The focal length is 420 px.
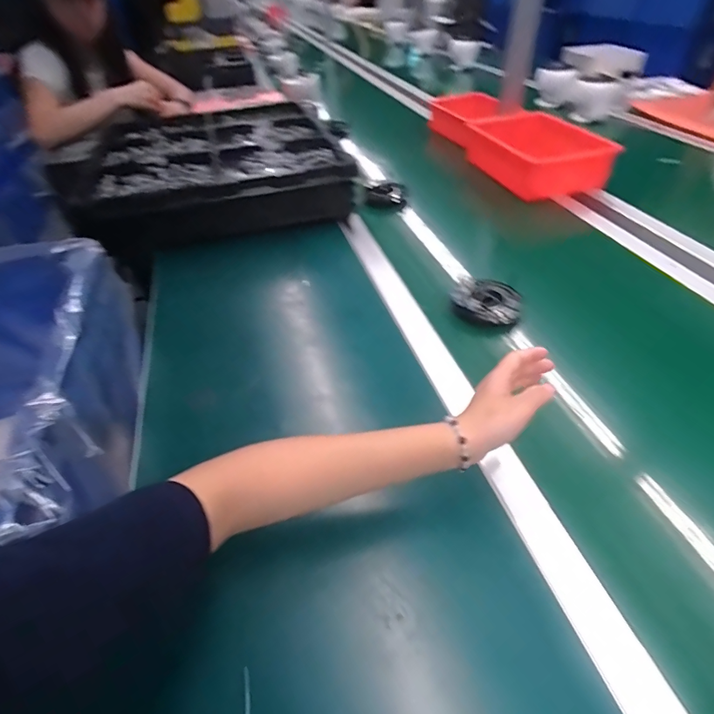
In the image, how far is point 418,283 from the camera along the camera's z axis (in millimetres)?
904

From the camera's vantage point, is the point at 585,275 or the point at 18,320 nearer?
the point at 18,320

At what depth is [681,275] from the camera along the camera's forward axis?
0.696 metres

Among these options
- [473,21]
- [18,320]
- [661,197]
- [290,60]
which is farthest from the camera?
[473,21]

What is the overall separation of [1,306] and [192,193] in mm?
317

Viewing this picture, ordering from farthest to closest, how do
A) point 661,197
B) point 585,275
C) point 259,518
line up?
1. point 661,197
2. point 585,275
3. point 259,518

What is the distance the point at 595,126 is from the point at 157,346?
1323 millimetres

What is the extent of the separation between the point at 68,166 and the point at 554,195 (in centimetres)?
150.8

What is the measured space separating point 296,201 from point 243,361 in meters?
0.354

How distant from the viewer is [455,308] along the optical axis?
0.619 m

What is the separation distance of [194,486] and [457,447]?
8.09 inches

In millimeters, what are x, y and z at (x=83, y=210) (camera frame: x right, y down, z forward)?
(-450, -241, 699)

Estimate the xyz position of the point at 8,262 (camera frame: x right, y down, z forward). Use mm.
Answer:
(-425, -115, 518)

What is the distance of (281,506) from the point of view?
1.102ft

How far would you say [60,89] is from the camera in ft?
3.855

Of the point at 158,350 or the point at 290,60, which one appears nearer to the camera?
the point at 158,350

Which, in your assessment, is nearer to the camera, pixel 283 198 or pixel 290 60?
pixel 283 198

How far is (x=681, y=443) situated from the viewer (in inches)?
38.48

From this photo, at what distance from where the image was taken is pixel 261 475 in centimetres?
32.8

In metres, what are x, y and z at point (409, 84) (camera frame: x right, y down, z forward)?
(0.278, -1.440, 2.241)

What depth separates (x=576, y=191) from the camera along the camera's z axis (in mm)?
877

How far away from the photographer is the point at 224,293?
2.312 feet

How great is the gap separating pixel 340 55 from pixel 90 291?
2.555m
